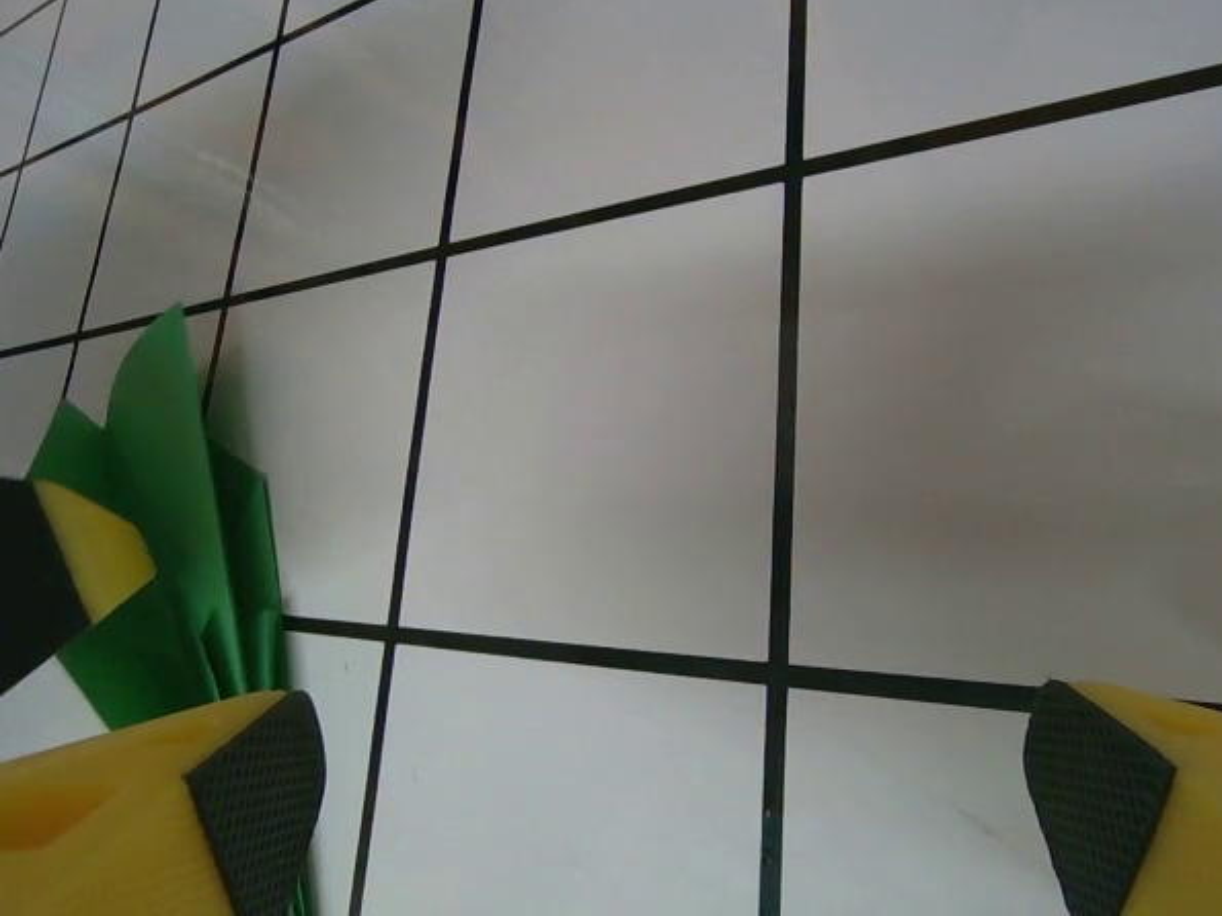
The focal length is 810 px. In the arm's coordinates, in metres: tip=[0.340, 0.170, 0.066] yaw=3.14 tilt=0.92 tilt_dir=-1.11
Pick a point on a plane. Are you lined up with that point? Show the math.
Plane: pixel (165, 485)
Going straight down, the gripper lands at: (837, 720)
Error right in the picture ≈ -0.204 m
Error up in the picture ≈ 0.070 m
Picture right, in the arm's axes = (cos(yaw), sin(yaw)) = (cos(3.14), sin(3.14)) = (-1.000, 0.002)
Picture up, in the arm's axes = (-sin(yaw), cos(yaw)) = (-0.002, -1.000)
Move = error right × picture right + error up × picture up = -0.204 × (-1.000, 0.002) + 0.070 × (-0.002, -1.000) = (0.204, -0.070) m
New position = tip + move = (0.340, 0.170) + (0.204, -0.070) = (0.544, 0.100) m
Distance to move = √(0.204² + (-0.070)²) = 0.216 m
Lined up (within 0.02 m)? 0.216 ≥ 0.02, so no
